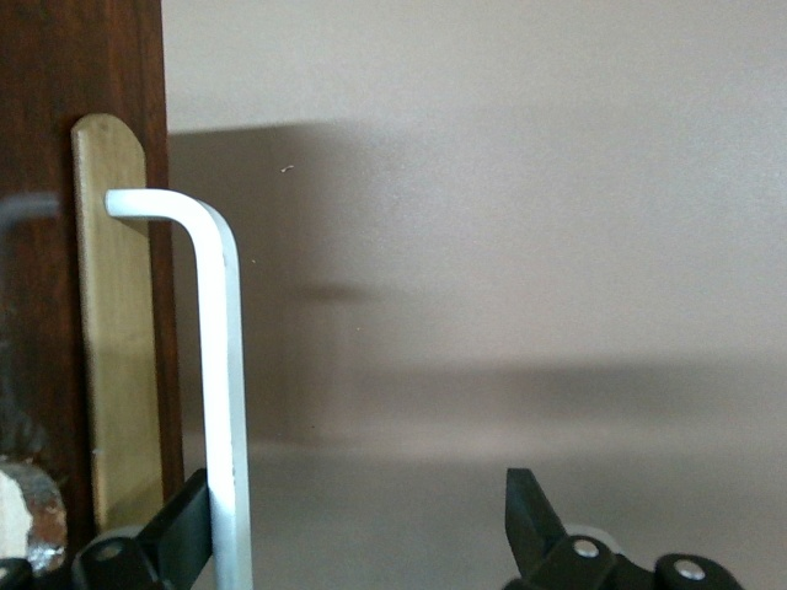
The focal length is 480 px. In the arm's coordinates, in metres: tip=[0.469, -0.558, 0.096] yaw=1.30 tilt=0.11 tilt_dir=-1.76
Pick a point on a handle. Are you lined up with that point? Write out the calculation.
Handle: at (228, 370)
Where the gripper would land: (399, 393)
Error right in the image ≈ -0.030 m
Error up in the image ≈ 0.047 m
Image right, in the arm's axes = (cos(yaw), sin(yaw)) = (cos(1.30), sin(1.30)) = (0.267, 0.964)
Image up, in the arm's axes = (-sin(yaw), cos(yaw)) = (-0.964, 0.267)
Move = error right * image right + error up * image up = -0.030 * (0.267, 0.964) + 0.047 * (-0.964, 0.267) = (-0.053, -0.016) m
Goal = tip + move = (0.469, -0.558) + (-0.053, -0.016) = (0.416, -0.574) m
Distance to move = sqrt((-0.053)^2 + (-0.016)^2) = 0.055 m
Lined up (within 0.02 m)? 0.055 >= 0.02, so no
